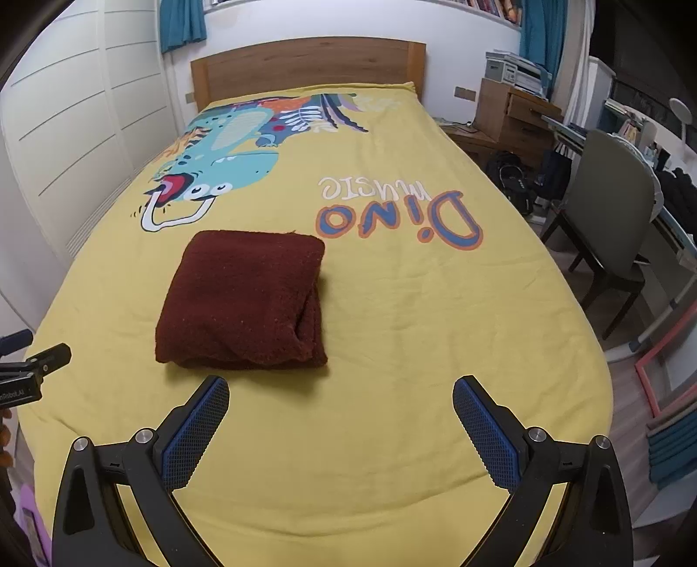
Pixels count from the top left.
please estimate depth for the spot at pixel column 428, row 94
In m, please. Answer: About 1.398m
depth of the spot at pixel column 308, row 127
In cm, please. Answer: About 98.8cm
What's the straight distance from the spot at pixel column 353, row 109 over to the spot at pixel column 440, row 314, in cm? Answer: About 120.6cm
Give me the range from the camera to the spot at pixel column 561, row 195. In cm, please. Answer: About 127.5cm
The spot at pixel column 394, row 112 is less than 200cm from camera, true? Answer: Yes
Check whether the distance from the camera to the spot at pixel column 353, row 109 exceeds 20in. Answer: Yes
